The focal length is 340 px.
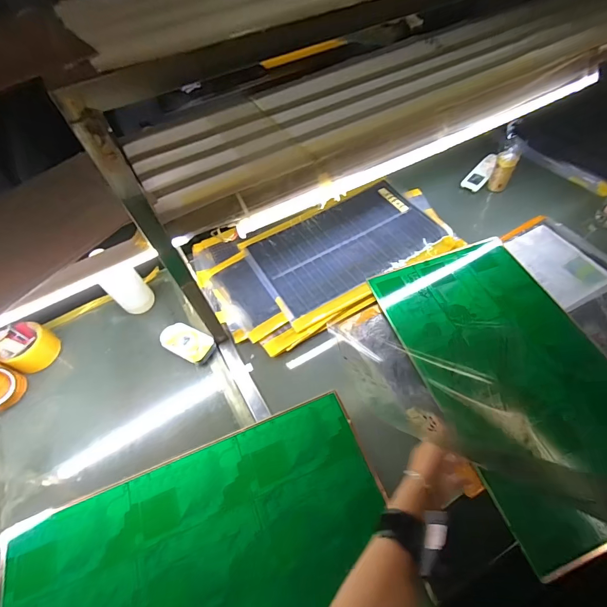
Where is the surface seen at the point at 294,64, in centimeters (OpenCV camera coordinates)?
(-3.0, -94.7, 143.1)

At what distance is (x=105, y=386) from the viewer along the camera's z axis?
0.73m

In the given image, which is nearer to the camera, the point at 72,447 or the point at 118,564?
the point at 118,564

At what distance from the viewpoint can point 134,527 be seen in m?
0.56

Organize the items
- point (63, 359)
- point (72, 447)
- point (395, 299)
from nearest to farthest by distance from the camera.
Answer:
point (72, 447) < point (63, 359) < point (395, 299)

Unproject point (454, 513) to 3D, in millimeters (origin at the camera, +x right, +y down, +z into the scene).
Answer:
(410, 572, 868)

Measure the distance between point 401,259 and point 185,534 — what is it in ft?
2.33

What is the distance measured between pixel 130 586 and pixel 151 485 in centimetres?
14.0

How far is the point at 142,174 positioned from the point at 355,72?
1.545 feet

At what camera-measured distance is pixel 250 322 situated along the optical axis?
2.516 ft

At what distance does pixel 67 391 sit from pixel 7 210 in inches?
14.57

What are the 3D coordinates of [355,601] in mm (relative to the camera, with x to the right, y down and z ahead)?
(54, 307, 330)

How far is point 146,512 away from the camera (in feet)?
1.86

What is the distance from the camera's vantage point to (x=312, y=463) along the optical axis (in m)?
0.58

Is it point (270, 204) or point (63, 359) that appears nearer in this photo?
point (270, 204)

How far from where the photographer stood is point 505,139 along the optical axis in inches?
33.34

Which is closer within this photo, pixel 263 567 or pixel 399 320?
pixel 263 567

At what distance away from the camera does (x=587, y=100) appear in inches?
52.89

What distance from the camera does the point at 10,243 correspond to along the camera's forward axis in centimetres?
56.8

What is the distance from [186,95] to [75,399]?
4.388 ft

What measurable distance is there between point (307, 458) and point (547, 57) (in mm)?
908

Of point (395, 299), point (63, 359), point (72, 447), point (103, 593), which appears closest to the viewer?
point (103, 593)

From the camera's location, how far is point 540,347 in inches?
25.93
